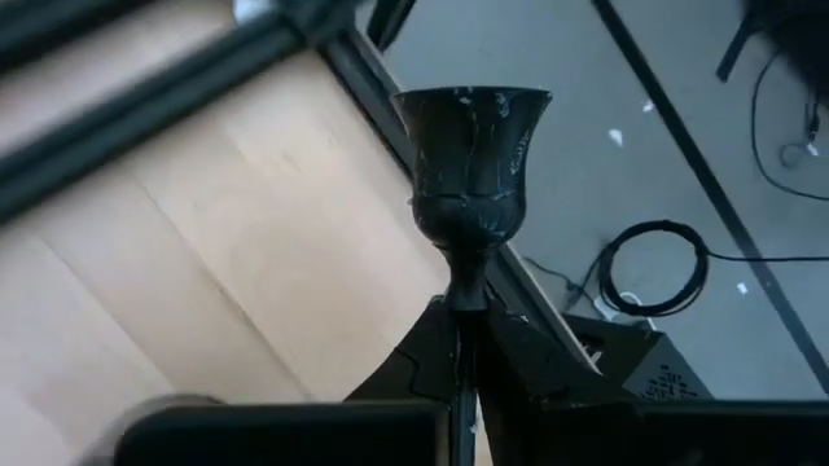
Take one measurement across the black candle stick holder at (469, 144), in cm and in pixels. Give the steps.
Actual size: about 4.7 cm
Edges: (471, 87), (480, 308)
Size in pixels = sqrt((480 - 471)^2 + (308 - 87)^2) = 221 px
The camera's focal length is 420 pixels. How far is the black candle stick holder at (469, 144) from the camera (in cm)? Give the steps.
Distance from the camera = focal length * actual size / size in pixels = 420 * 4.7 / 221 = 8.9 cm
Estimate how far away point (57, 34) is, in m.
0.181
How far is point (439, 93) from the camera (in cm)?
8.1
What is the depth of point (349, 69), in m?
0.224
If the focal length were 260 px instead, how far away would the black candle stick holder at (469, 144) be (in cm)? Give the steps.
Distance from the camera = focal length * actual size / size in pixels = 260 * 4.7 / 221 = 5.5 cm
